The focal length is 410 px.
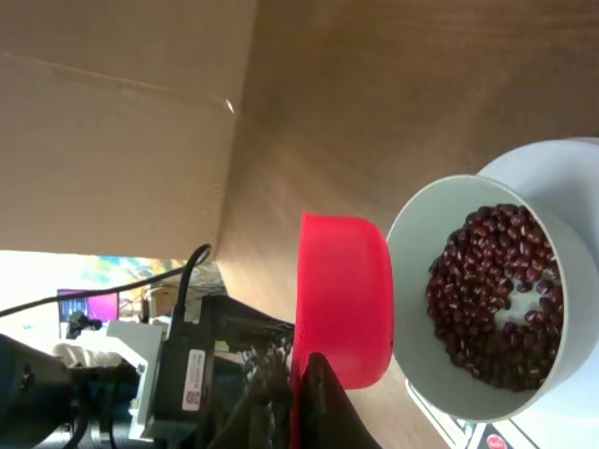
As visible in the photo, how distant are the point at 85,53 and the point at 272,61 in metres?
0.37

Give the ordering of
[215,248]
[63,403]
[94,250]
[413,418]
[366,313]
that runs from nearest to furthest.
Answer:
[366,313] < [63,403] < [413,418] < [94,250] < [215,248]

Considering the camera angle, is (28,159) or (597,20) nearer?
(597,20)

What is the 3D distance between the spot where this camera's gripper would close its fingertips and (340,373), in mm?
16

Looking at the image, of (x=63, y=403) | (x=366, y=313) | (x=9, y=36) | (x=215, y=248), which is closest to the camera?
(x=366, y=313)

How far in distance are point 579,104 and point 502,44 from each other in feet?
0.26

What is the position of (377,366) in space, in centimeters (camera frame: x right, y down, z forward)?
(2.1, 3.8, 10.9)

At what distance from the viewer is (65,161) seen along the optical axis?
2.780 ft

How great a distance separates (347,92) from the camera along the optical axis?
1.572 feet

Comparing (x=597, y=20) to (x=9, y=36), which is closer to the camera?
(x=597, y=20)

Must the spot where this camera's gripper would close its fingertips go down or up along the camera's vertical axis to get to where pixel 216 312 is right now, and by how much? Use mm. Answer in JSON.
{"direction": "down", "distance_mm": 28}

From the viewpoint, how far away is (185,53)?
0.84 metres

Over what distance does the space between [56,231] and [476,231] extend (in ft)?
3.04

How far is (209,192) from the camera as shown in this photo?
986 mm

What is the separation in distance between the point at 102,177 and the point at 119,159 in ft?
0.18

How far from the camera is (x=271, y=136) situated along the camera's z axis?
717 millimetres

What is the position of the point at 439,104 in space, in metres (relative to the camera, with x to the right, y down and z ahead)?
(0.118, -0.101, 0.337)

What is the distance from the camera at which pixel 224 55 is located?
86.2 centimetres

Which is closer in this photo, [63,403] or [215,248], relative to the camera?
[63,403]

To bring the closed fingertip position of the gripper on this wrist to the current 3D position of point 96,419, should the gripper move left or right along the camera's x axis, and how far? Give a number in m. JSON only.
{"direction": "left", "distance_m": 0.129}

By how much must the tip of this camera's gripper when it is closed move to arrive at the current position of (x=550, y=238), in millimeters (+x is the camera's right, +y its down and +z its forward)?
(100, -29, 65)

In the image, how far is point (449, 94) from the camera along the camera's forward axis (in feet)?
1.07

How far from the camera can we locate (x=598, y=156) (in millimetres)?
185

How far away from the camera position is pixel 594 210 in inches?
7.22

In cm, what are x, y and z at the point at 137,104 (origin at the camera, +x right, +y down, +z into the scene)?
(-34.0, -25.3, 85.0)

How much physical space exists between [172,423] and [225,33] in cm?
82.2

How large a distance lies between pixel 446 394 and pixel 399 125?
0.26 meters
